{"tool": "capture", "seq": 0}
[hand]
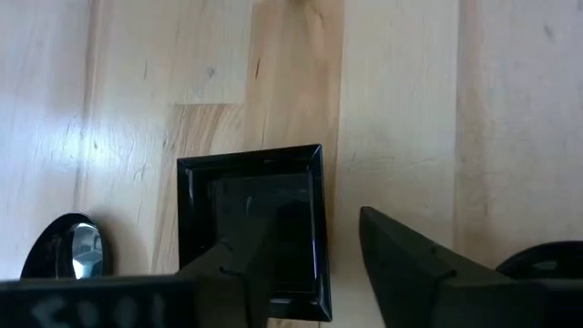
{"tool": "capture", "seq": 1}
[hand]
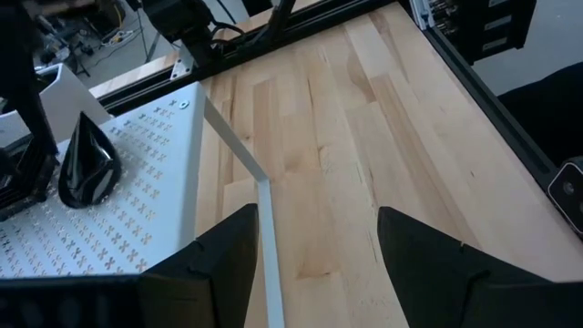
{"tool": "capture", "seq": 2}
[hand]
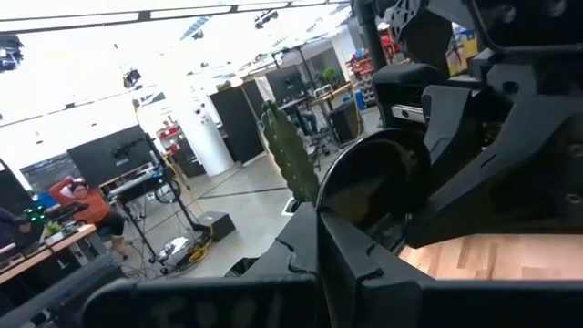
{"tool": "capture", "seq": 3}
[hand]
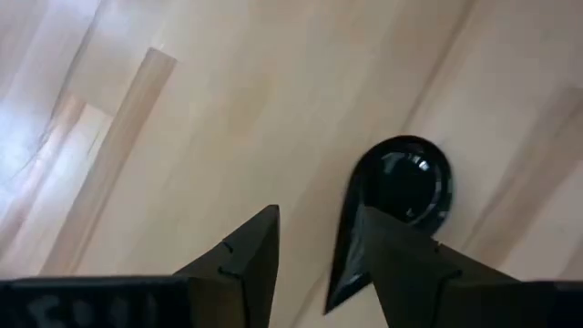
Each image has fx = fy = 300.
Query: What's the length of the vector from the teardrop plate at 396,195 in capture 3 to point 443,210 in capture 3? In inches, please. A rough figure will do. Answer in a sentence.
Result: The distance from the teardrop plate at 396,195 in capture 3 to point 443,210 in capture 3 is 1 in.
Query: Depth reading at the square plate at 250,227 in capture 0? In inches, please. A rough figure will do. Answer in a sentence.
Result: The square plate at 250,227 in capture 0 sits 3 in from the camera.
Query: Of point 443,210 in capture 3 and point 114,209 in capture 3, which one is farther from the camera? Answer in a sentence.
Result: Between point 443,210 in capture 3 and point 114,209 in capture 3, the one that lies farther from the camera is point 114,209 in capture 3.
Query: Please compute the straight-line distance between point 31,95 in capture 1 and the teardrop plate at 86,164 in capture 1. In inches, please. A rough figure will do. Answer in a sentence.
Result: The distance from point 31,95 in capture 1 to the teardrop plate at 86,164 in capture 1 is 2 in.
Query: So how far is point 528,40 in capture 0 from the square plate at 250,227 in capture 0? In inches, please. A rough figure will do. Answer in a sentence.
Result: In the real scene, point 528,40 in capture 0 and the square plate at 250,227 in capture 0 are separated by 5 in, point to point.
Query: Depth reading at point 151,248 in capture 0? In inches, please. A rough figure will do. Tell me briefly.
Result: The depth of point 151,248 in capture 0 is 6 in.
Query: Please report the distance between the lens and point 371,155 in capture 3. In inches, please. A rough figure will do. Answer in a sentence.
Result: The z-distance from the camera to point 371,155 in capture 3 is 6 in.
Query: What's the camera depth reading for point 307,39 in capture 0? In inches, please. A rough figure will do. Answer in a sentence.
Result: The camera is separated from point 307,39 in capture 0 by 5 in.
